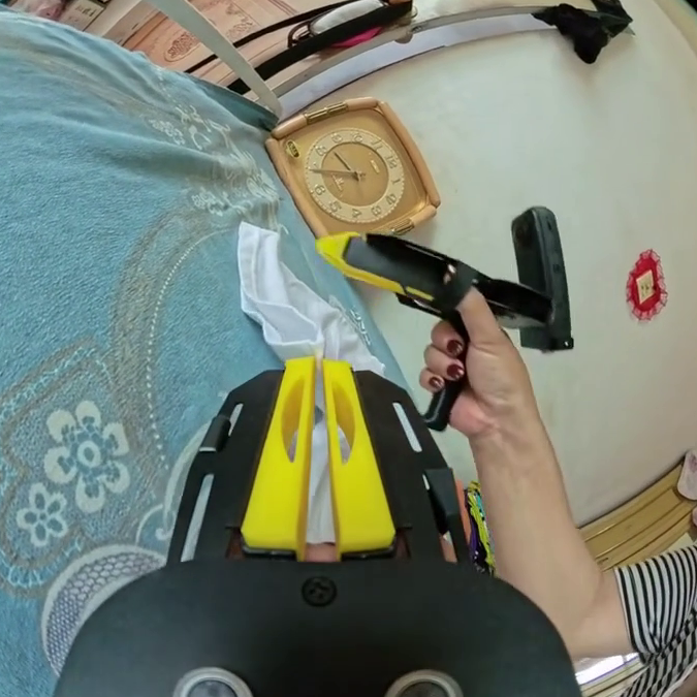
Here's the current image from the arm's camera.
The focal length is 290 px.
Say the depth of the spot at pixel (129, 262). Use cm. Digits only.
18.5
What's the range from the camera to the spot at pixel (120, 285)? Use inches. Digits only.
6.7
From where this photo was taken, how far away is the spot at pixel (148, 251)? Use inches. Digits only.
8.3
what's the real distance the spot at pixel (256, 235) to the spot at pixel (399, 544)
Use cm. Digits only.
42.2
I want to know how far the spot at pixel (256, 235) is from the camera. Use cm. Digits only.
39.6
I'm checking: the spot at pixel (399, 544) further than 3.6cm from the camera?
Yes.
